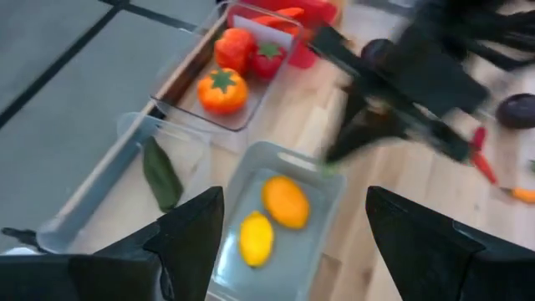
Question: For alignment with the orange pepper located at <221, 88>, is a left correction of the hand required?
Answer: Yep

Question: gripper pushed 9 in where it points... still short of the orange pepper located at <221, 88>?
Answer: Yep

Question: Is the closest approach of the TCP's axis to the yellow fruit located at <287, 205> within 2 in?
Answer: Nope

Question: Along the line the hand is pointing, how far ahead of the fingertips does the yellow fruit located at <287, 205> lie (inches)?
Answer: 8.5

